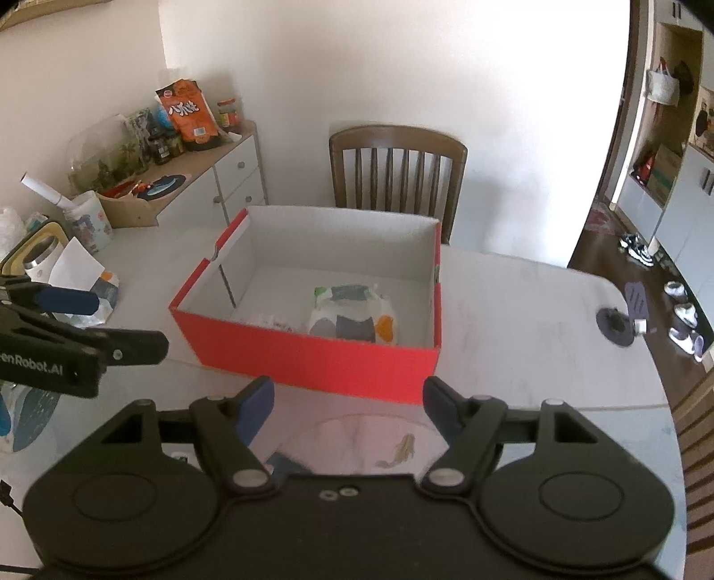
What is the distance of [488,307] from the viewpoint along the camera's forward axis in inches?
17.76

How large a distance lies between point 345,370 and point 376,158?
940 millimetres

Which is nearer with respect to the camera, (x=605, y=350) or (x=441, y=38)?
(x=605, y=350)

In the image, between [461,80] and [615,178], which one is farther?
[615,178]

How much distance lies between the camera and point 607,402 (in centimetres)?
32.8

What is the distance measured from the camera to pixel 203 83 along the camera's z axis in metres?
0.930

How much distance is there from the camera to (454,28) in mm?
698

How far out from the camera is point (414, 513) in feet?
0.158

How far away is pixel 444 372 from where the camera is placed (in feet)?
1.252

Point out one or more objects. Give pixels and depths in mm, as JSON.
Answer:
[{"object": "red box", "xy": [313, 362], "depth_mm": 320}, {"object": "small dark round fitting", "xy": [618, 328], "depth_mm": 406}, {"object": "white sideboard", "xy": [223, 179], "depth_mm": 917}, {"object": "orange snack bag", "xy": [190, 114], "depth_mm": 825}]

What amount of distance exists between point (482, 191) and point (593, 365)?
0.889 metres

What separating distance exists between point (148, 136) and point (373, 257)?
93.1 centimetres

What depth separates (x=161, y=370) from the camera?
0.388 m

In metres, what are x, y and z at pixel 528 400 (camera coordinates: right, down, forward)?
(0.214, 0.115, 0.346)

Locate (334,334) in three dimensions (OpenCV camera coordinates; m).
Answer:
(-0.017, 0.033, 0.377)

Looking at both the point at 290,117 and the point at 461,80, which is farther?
the point at 290,117

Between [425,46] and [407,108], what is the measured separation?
22.7cm

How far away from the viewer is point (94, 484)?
4.3 centimetres
